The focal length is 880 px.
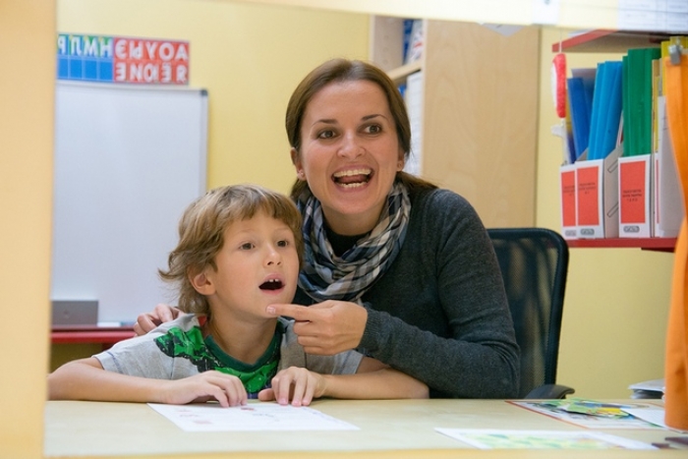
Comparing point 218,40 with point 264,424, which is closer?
point 264,424

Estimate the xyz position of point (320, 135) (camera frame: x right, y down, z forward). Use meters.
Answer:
(-0.05, -0.19, 1.72)

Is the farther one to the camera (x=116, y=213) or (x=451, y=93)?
(x=116, y=213)

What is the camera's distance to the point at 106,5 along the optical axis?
3801mm

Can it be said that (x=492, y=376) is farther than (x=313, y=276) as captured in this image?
No

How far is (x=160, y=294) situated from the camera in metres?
3.73

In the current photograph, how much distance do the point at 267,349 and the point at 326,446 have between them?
0.72 m

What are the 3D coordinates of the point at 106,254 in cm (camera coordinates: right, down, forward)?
(-101, 10, 374)

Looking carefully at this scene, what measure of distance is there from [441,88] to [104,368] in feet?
6.16

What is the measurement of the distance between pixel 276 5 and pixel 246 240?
728mm

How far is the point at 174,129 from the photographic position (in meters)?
3.79

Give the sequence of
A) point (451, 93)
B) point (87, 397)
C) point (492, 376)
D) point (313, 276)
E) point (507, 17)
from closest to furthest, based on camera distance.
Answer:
point (507, 17) < point (87, 397) < point (492, 376) < point (313, 276) < point (451, 93)

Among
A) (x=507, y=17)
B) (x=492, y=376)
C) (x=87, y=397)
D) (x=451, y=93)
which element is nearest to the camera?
(x=507, y=17)

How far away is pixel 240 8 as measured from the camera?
3.90 meters

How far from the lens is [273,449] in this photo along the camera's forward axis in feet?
2.70

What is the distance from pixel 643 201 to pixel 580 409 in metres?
0.70

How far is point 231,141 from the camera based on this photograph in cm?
388

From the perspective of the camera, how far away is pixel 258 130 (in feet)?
12.8

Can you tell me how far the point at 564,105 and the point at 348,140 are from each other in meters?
0.77

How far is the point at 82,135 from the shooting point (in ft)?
12.2

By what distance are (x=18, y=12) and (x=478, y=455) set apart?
59 cm

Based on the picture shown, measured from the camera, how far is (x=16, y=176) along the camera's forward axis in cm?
77

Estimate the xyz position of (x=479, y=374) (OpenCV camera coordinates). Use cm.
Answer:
(23, 25, 148)
